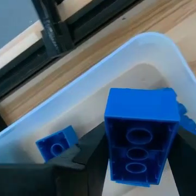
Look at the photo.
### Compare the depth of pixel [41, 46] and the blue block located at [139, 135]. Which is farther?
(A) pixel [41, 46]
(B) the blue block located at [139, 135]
A

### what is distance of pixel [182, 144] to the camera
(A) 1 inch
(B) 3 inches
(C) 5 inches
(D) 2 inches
B

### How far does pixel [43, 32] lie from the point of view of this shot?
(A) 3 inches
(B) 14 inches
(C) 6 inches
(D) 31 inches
C

